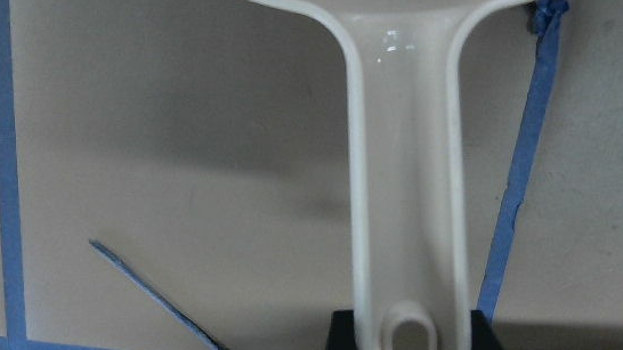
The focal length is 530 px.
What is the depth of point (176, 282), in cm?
26.1
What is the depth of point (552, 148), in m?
0.247
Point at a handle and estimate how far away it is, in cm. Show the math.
Pixel: (410, 247)
Edges: (353, 222), (464, 219)
Apparent span = √((464 - 353)² + (222 - 219)²) = 111 px
Real span ≈ 3.2 cm
Distance from the camera = focal length × real span / apparent span = 530 × 3.2 / 111 = 15.3 cm
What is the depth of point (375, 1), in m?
0.166
